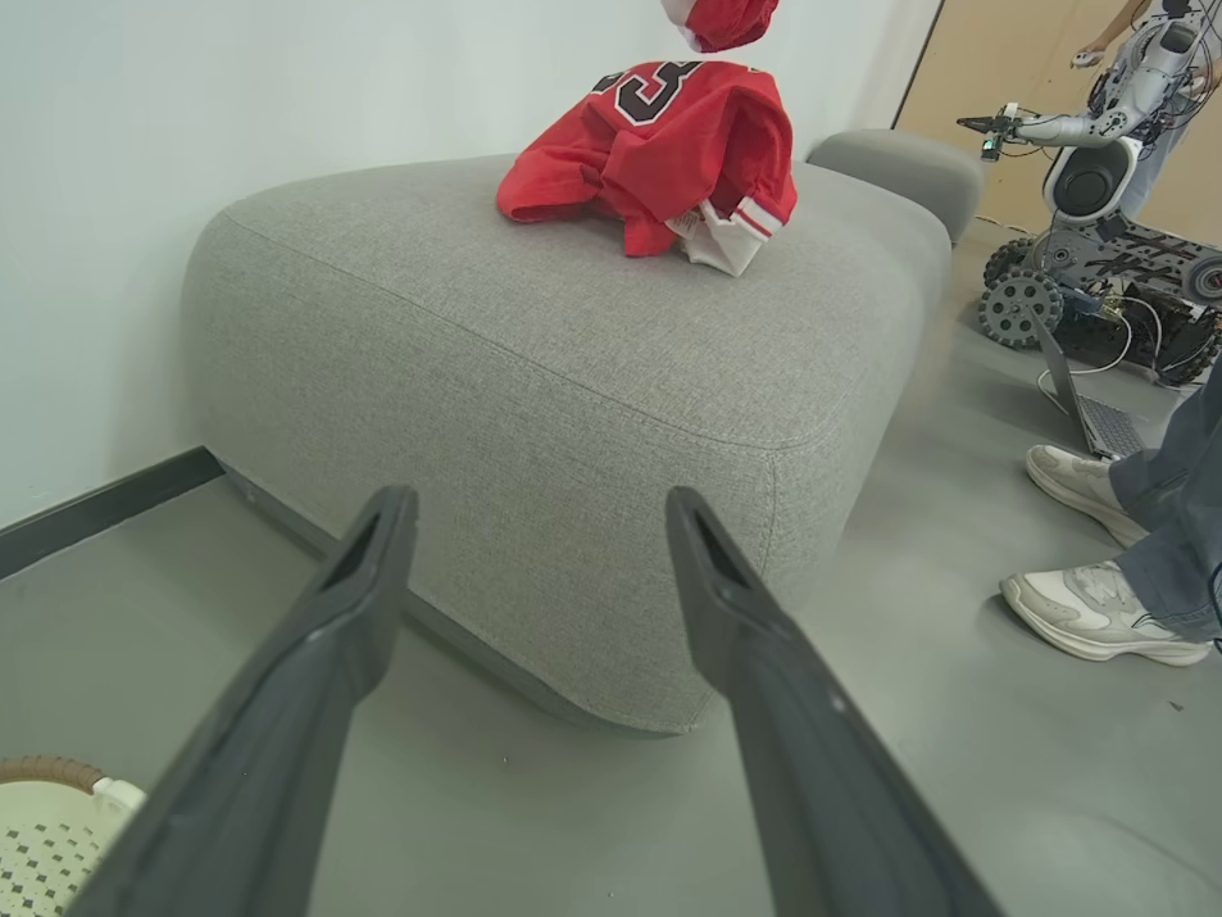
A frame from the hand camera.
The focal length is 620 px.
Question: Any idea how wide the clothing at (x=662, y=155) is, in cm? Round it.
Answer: 13 cm.

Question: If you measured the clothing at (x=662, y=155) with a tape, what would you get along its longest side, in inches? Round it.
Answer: 8 in.

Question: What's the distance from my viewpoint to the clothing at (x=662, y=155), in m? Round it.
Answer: 0.42 m.

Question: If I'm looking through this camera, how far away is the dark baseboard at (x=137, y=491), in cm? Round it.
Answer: 64 cm.

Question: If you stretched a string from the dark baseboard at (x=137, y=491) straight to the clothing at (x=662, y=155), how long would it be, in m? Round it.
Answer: 0.60 m.

